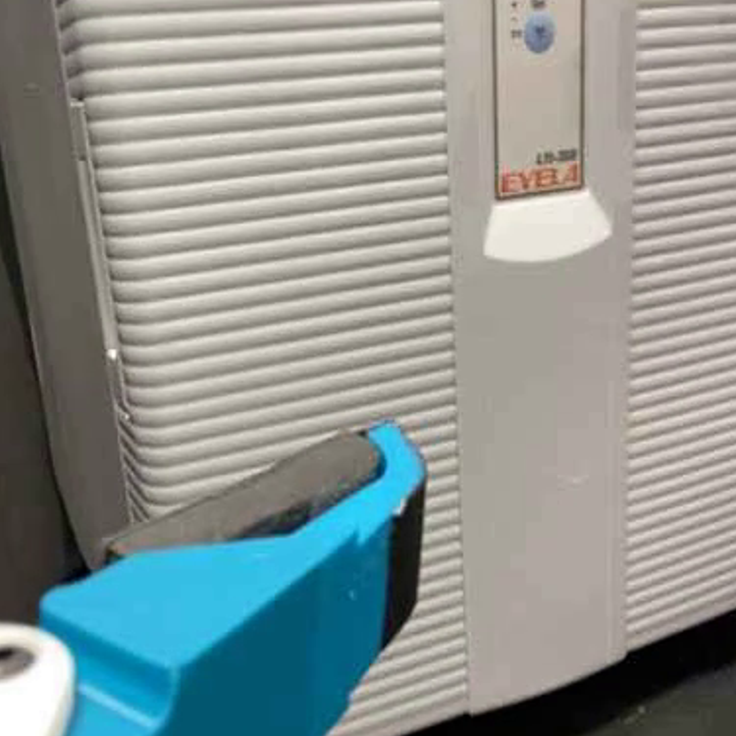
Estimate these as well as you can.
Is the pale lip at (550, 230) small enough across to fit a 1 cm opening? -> no
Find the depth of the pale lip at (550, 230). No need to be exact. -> Approximately 12 in.
